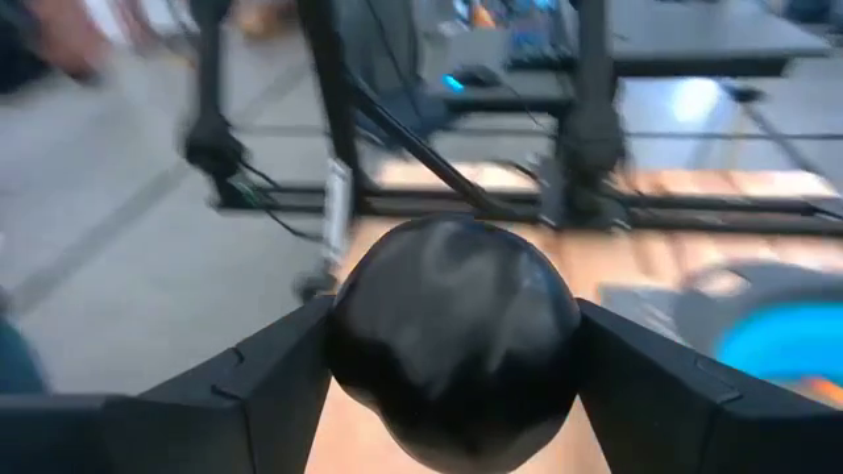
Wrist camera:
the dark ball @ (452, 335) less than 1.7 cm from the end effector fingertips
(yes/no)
No.
